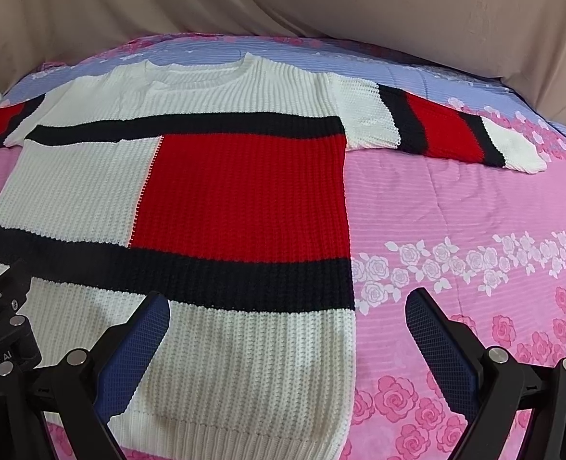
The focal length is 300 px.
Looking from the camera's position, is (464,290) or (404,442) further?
(464,290)

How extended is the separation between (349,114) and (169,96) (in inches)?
10.30

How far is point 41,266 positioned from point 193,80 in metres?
0.35

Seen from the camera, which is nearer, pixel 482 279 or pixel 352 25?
pixel 482 279

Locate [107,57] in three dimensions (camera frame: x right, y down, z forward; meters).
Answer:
(-0.396, -0.376, 0.493)

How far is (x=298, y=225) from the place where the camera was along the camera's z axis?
272mm

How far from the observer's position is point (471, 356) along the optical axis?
6.7cm

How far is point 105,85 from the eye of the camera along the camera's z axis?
0.39m

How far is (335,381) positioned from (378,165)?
0.812 feet

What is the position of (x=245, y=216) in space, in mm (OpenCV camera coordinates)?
(-35, -13, 275)

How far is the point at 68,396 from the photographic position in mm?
50

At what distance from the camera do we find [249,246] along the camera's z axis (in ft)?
0.85

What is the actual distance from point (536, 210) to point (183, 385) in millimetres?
493

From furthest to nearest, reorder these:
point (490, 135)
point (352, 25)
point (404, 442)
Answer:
point (352, 25), point (490, 135), point (404, 442)

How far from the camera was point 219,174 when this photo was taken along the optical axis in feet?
0.99

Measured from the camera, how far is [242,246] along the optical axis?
258 millimetres

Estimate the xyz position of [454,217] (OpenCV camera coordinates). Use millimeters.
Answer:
(198, -11, 302)

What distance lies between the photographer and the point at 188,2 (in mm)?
473

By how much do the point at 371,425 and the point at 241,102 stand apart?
401 mm

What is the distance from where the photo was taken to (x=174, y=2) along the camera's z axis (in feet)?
1.55

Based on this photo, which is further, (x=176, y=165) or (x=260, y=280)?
(x=176, y=165)

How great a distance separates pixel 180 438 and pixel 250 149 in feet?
0.96

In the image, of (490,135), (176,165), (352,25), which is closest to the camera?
(176,165)
